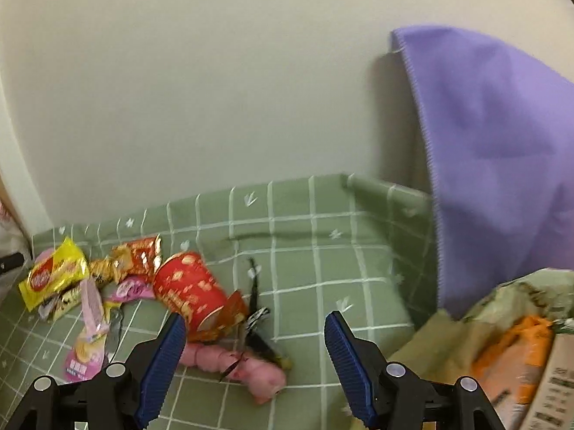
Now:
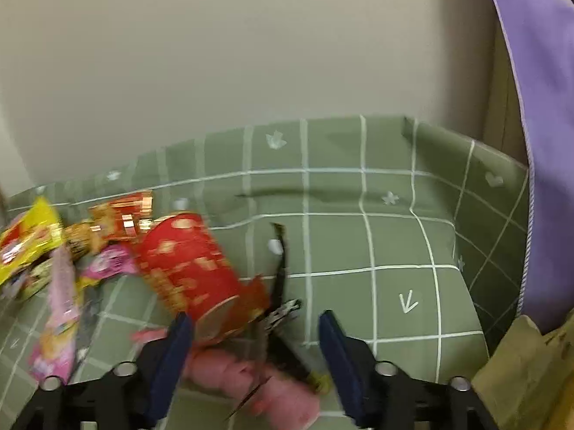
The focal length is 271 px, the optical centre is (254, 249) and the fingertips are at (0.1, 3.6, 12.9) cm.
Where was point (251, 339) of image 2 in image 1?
[237, 339]
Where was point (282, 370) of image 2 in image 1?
[259, 357]
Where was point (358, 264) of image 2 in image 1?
[309, 282]
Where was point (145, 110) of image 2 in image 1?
[152, 174]
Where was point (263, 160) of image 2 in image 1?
[242, 213]
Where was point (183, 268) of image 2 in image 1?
[189, 289]
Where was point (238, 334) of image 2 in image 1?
[228, 333]
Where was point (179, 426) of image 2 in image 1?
[186, 401]
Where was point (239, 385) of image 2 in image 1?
[229, 365]
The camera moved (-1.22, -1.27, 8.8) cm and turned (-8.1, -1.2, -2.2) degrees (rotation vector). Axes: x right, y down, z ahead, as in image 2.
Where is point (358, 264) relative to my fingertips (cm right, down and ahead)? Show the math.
Same point in image 1: (309, 282)
Lens distortion: too large to triangulate
Depth ≈ 17.6 cm
Right of the camera ≈ 7.2 cm
Down from the camera ≈ 1.0 cm
From the fingertips = (right, down, depth) - fingertips = (7.2, 1.0, 17.6) - (0.1, 3.6, 12.9) = (7.1, -2.6, 4.7) cm
Between the fingers? no
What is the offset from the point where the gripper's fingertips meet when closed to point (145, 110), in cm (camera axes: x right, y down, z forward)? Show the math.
Same point in image 1: (152, 174)
Lens distortion: too large to triangulate
Depth ≈ 23.6 cm
Right of the camera ≈ -11.2 cm
Down from the camera ≈ -14.4 cm
From the fingertips = (right, down, depth) - fingertips = (-11.2, -14.4, 23.6) - (0.1, 3.6, 12.9) = (-11.3, -18.0, 10.7) cm
Between the fingers? no
